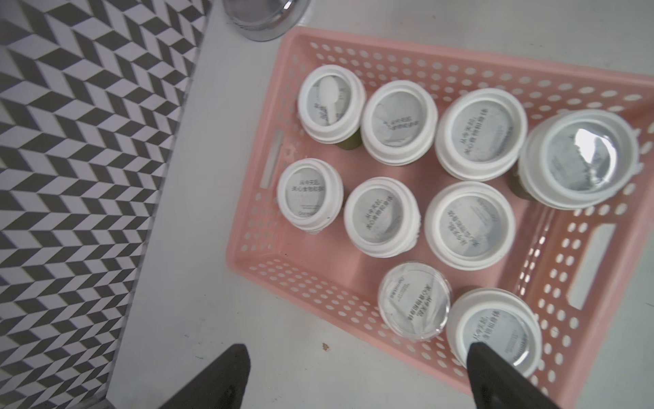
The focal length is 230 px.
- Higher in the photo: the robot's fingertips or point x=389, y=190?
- point x=389, y=190
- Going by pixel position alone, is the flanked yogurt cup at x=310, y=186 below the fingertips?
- no
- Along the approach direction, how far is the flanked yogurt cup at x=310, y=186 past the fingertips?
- 166mm
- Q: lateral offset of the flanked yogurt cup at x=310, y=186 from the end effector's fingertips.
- left: 34mm
